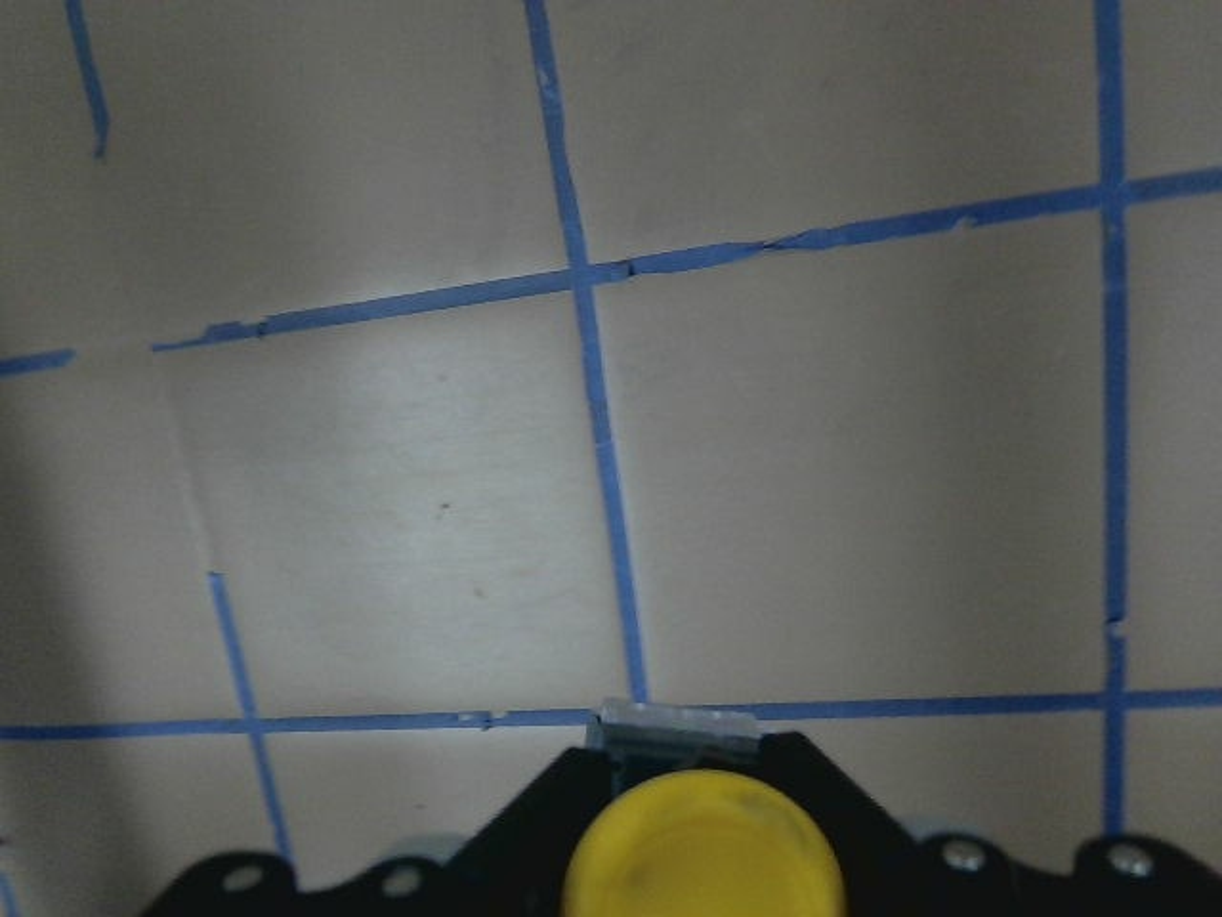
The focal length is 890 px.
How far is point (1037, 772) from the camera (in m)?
0.458
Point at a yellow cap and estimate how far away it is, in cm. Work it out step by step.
Position in the image: (697, 841)
Edge pixels: (579, 843), (827, 843)
Span in pixels = 827 − 579 = 248 px
Actual span ≈ 3.5 cm
Depth = focal length × actual span ÷ span in pixels = 890 × 3.5 ÷ 248 = 12.6 cm
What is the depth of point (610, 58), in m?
0.408
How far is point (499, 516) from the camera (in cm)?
48.1
